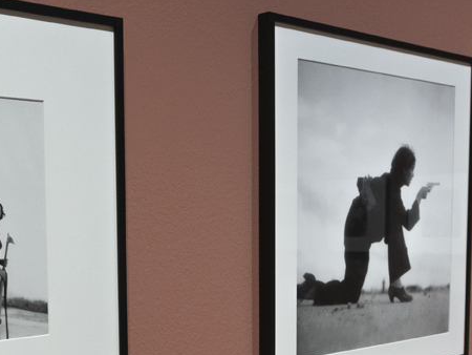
The span of the photograph of soldier located at (369, 209) along its longest direction is 41 cm.
